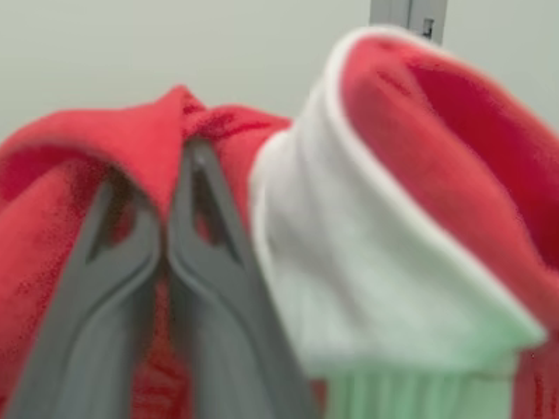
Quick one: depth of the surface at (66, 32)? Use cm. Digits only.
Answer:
77.9
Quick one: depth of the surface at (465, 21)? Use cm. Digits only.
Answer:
62.4
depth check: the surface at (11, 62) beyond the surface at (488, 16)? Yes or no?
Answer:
Yes.
